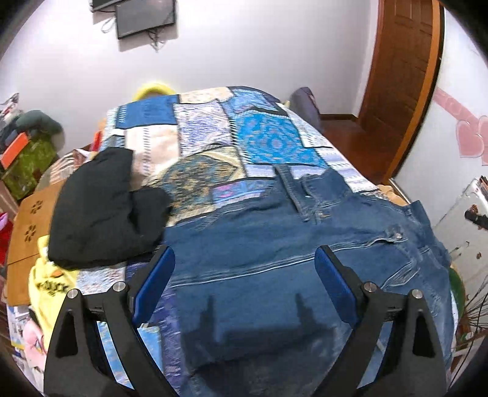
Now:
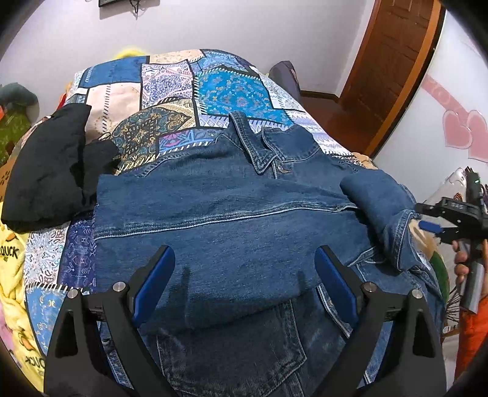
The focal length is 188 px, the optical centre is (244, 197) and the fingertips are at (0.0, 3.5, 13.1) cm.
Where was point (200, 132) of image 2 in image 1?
[250, 184]
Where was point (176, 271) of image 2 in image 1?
[242, 311]
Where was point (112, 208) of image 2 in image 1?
[184, 258]
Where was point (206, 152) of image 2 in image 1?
[261, 205]
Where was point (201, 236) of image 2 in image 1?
[267, 280]
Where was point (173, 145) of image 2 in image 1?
[228, 196]
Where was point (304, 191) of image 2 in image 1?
[342, 232]
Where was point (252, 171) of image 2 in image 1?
[299, 219]
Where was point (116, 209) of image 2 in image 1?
[188, 260]
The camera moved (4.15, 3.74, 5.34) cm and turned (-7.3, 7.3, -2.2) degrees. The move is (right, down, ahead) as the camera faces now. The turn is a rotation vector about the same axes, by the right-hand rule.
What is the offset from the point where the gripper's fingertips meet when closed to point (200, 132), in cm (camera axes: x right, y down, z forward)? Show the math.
Same point in image 1: (250, 184)
Lens distortion: too large to triangulate
Depth ≈ 29.7 cm
Right of the camera ≈ -7.4 cm
Down from the camera ≈ -10.8 cm
From the fingertips = (right, down, depth) - fingertips = (-7.4, -10.8, 29.7) - (0.0, 3.5, 13.1) = (-7.4, -14.3, 16.6) cm
Between the fingers? no
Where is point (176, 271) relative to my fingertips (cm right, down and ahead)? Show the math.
Same point in image 1: (242, 311)
Lens distortion: too large to triangulate
Depth ≈ 14.7 cm
Right of the camera ≈ -5.9 cm
Down from the camera ≈ 6.5 cm
From the fingertips = (right, down, depth) - fingertips = (-5.9, 6.5, 14.7) - (0.0, 3.5, 13.1) = (-5.9, 3.0, 1.6) cm
Between the fingers? no
